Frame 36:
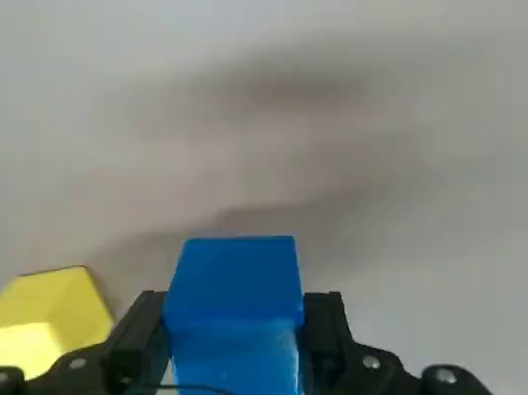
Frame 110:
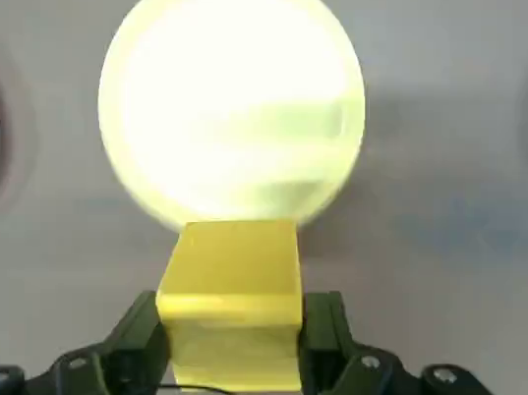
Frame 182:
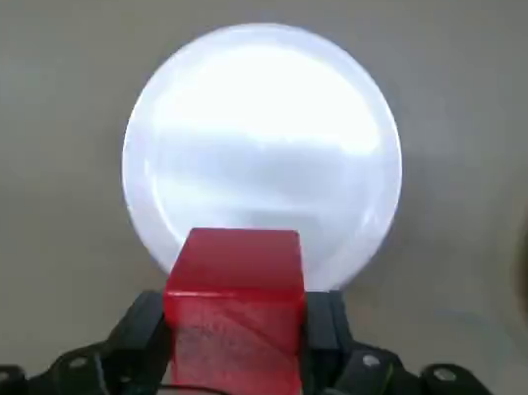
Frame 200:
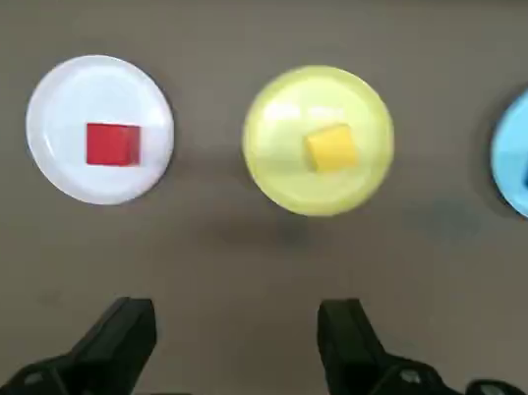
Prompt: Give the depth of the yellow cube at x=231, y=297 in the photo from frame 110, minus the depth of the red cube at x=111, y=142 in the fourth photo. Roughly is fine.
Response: -317 mm

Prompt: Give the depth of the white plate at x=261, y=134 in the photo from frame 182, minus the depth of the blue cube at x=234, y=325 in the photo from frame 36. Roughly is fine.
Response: 136 mm

